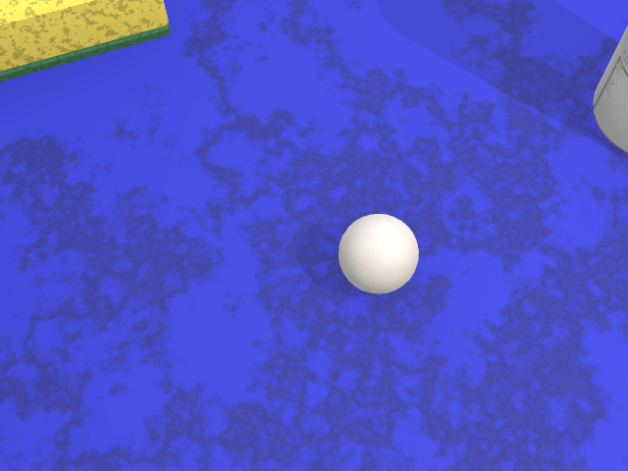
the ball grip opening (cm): 3.1
